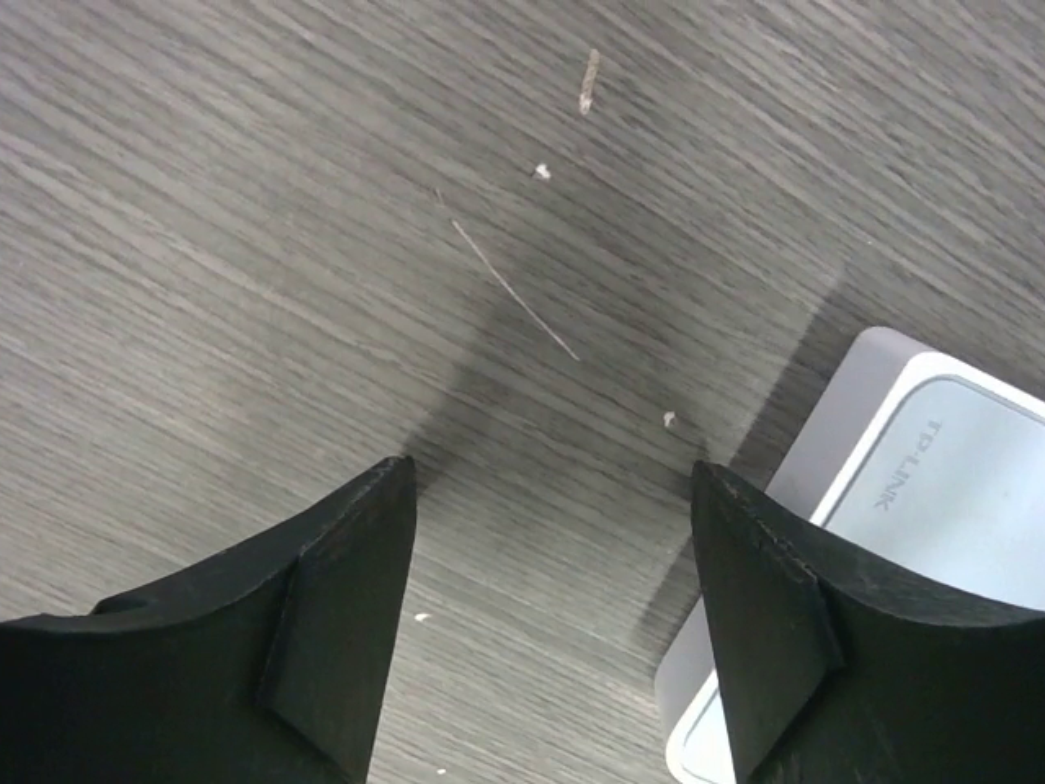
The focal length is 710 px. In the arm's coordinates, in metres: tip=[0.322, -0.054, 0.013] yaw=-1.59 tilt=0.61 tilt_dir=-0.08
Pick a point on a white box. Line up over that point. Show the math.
White box: at (941, 466)
Where the gripper would land: (551, 476)
Error right in the image ≈ 0.070 m
Error up in the image ≈ 0.010 m
Image right, in the arm's axes = (cos(yaw), sin(yaw)) = (cos(-1.59), sin(-1.59)) = (-0.019, -1.000)
Image up, in the arm's axes = (-sin(yaw), cos(yaw)) = (1.000, -0.019)
Move = error right * image right + error up * image up = 0.070 * (-0.019, -1.000) + 0.010 * (1.000, -0.019) = (0.009, -0.070) m
Target = tip + move = (0.322, -0.054) + (0.009, -0.070) = (0.331, -0.124) m
Distance to move = sqrt(0.009^2 + (-0.070)^2) = 0.071 m
Already lined up (within 0.02 m)? 0.071 >= 0.02, so no
